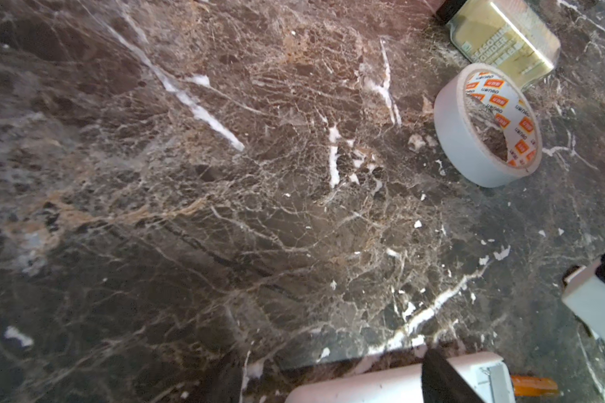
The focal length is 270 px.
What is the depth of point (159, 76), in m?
0.136
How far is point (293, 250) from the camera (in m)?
0.140
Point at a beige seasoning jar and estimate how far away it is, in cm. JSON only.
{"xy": [501, 36], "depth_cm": 22.0}
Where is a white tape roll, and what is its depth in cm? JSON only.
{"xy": [480, 81], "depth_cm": 22.3}
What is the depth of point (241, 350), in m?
0.119
